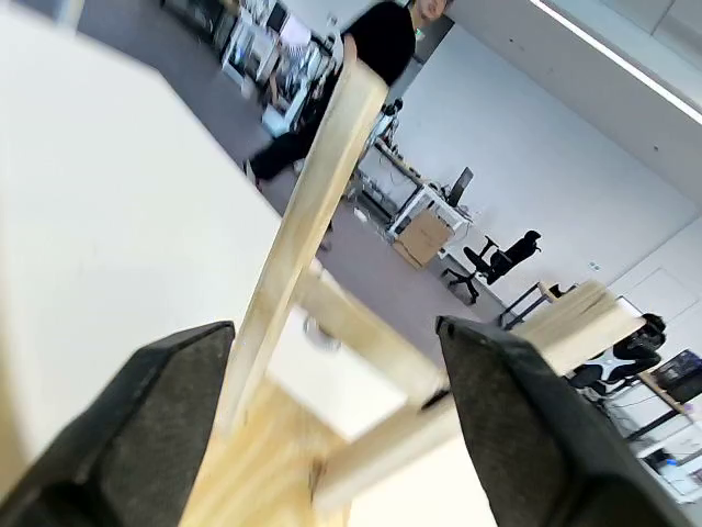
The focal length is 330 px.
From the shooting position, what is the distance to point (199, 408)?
0.079 metres

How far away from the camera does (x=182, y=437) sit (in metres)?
0.071

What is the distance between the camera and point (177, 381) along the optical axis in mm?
69

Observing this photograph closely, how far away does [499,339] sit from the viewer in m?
0.073

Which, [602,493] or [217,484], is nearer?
[602,493]

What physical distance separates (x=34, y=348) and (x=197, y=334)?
19.4 centimetres

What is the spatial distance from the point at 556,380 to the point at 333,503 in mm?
213

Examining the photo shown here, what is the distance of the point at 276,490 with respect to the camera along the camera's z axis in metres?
0.227

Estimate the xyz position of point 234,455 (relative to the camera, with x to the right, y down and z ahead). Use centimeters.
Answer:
(-7.5, 10.9, 22.5)

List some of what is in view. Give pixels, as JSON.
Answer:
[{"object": "crossbar", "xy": [366, 352]}, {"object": "leg", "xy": [314, 209]}]

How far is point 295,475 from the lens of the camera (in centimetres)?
24.1

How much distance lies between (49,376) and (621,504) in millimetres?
261

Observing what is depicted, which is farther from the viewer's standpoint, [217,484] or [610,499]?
[217,484]

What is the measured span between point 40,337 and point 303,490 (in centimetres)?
19.8

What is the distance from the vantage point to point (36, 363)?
19.5cm

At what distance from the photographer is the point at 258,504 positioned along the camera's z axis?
0.701 feet

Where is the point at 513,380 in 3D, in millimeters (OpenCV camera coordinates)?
(32, 16, 63)

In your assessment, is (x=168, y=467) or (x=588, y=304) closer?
(x=168, y=467)
